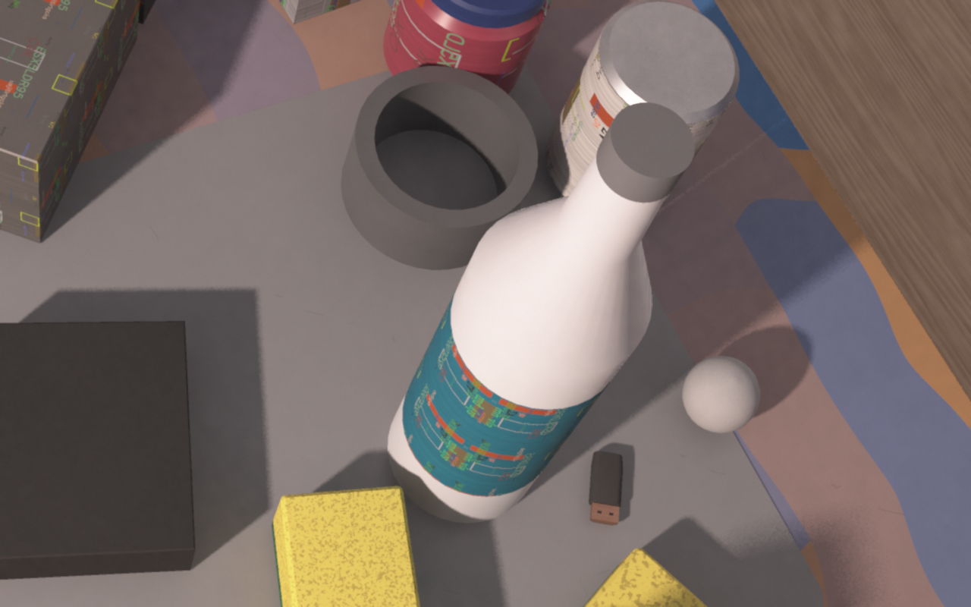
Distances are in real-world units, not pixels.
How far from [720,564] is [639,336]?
0.716 ft

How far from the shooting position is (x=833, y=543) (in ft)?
2.764

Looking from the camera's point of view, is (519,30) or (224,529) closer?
(224,529)

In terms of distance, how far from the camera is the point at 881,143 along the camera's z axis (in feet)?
6.262

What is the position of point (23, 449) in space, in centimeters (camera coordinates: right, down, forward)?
(-20.7, 6.6, 73.1)

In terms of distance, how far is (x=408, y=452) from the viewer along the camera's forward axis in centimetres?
77.1

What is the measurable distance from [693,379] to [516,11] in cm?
20.7

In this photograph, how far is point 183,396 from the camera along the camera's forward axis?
2.492ft

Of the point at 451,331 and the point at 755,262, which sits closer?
the point at 451,331

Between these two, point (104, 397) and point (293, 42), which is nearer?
point (104, 397)

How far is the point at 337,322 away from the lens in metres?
0.831

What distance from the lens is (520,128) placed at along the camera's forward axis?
0.850 metres

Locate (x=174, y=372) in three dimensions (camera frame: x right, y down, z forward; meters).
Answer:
(-0.146, 0.033, 0.764)

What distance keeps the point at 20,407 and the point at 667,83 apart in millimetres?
346

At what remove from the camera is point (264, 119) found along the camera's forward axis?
2.865ft

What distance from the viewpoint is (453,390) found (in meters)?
0.692

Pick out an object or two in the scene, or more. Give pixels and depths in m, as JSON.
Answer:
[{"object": "can", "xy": [644, 70], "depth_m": 0.807}, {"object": "bottle", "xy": [537, 328], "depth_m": 0.625}]

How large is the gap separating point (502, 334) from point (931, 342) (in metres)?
0.368
